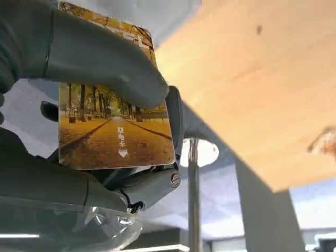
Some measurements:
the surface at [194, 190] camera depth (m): 1.3
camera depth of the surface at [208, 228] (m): 2.7
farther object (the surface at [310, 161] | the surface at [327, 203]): surface at [327, 203]
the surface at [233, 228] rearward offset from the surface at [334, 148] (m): 2.3
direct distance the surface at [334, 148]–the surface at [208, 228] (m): 2.6
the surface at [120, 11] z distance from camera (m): 0.2
